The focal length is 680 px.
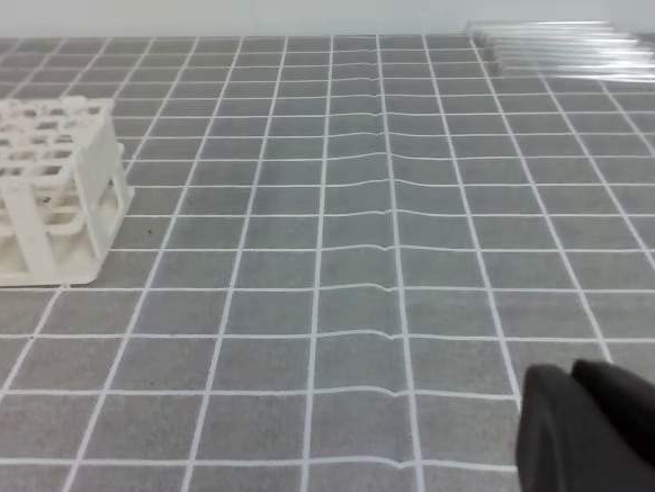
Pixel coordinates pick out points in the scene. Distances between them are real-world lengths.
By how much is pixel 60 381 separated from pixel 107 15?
52.4cm

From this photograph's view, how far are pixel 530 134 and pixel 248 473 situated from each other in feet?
1.179

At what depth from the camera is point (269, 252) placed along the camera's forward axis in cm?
40.4

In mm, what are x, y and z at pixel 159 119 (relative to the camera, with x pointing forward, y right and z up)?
(561, -137, 103)

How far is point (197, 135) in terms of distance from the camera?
537 millimetres

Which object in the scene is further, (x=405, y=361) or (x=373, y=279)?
(x=373, y=279)

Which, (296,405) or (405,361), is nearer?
(296,405)

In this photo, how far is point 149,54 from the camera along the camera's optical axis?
0.690 metres

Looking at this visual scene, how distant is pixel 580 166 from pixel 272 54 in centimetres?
33.2

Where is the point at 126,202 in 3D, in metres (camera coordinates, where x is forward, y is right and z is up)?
(0.444, -0.130, 0.028)

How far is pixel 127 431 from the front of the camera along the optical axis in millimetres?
294

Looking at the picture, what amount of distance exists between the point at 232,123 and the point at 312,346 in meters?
0.272

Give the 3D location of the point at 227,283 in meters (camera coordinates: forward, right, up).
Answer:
(0.380, -0.056, -0.021)

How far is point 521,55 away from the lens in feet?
2.173

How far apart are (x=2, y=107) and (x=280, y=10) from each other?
37.0 cm

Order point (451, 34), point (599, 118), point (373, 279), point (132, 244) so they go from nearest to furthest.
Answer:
point (373, 279) < point (132, 244) < point (599, 118) < point (451, 34)

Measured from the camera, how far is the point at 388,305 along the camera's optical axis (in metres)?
0.361

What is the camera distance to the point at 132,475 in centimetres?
27.5

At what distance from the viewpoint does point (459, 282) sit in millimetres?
377

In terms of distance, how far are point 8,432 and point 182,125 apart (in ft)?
1.028

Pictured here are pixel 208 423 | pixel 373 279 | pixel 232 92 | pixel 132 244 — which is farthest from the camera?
pixel 232 92

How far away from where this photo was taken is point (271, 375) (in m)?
0.320

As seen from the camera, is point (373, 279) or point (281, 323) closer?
point (281, 323)
